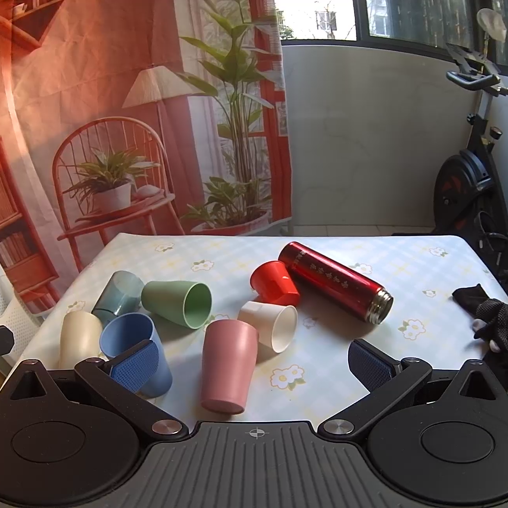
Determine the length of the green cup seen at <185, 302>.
roughly 11.6 centimeters
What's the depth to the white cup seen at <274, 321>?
roughly 36.6 centimeters
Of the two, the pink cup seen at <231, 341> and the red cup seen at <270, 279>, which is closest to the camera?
the pink cup
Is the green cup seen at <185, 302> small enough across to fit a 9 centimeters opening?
yes
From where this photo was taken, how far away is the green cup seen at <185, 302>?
roughly 44.8 centimeters
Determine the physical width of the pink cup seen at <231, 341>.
roughly 6.2 centimeters
